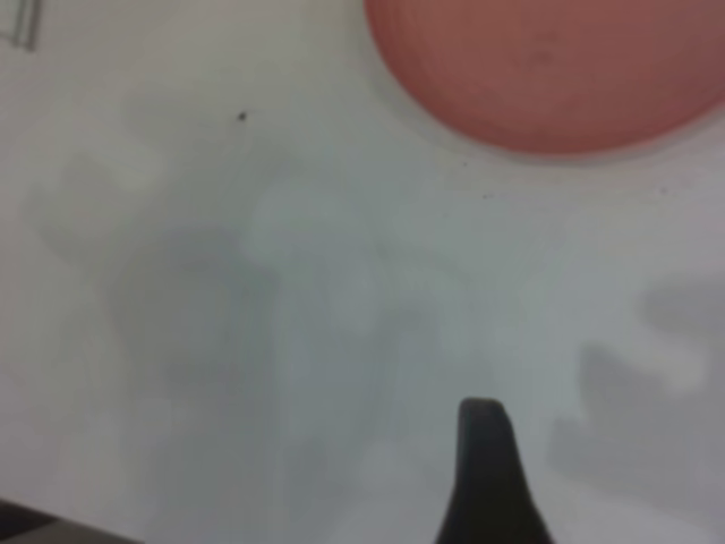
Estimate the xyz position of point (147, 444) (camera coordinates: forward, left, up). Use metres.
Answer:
(0.386, 0.116, -0.093)

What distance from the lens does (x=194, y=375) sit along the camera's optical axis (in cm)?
37.8

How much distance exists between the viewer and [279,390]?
36.0cm

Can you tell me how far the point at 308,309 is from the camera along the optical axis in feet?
1.170

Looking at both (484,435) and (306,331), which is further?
(306,331)

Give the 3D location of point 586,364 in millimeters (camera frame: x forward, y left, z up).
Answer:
(307, -102, -38)

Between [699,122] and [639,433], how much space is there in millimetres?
136

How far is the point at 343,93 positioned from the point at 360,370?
143 millimetres

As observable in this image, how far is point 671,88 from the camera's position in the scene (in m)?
0.300

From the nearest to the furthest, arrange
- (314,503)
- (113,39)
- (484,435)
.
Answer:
1. (484,435)
2. (314,503)
3. (113,39)

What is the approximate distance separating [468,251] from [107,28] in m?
0.258

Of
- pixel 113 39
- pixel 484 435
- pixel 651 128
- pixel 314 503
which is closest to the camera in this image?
pixel 484 435

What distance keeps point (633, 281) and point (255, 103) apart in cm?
21.4

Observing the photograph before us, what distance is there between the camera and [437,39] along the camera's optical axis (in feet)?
1.110

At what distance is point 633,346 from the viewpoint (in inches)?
11.85

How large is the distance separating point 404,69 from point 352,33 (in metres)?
0.040

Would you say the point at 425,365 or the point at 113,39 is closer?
the point at 425,365

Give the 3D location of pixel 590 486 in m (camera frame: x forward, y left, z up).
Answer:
(0.303, -0.102, -0.091)

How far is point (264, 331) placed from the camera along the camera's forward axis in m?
0.365

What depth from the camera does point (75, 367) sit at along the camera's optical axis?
0.406 metres

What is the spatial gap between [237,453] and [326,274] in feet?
0.350

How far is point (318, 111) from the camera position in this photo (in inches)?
14.28
